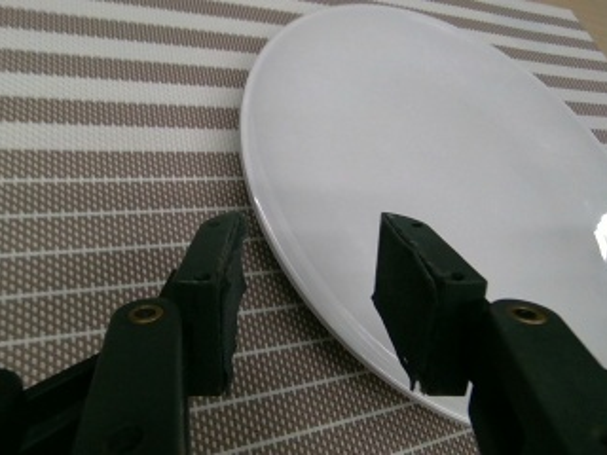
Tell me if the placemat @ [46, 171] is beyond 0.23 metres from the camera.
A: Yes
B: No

B

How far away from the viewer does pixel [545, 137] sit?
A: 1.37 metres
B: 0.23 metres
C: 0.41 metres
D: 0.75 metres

B

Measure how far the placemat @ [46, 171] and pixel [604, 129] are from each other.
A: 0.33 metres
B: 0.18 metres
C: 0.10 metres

A

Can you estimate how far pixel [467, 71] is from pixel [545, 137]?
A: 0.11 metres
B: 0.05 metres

B

